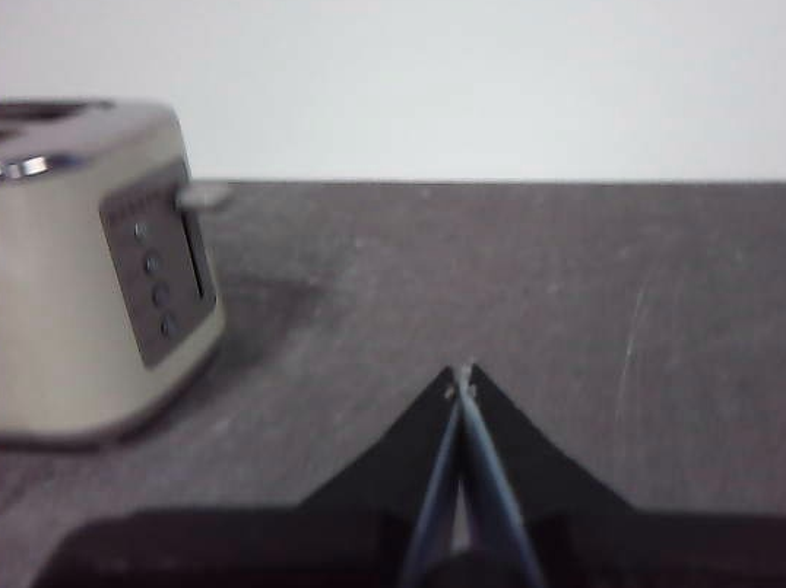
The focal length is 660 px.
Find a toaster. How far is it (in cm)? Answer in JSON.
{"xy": [104, 308], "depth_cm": 35.4}
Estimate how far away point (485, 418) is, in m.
0.104
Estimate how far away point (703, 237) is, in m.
0.619
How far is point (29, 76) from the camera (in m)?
0.810
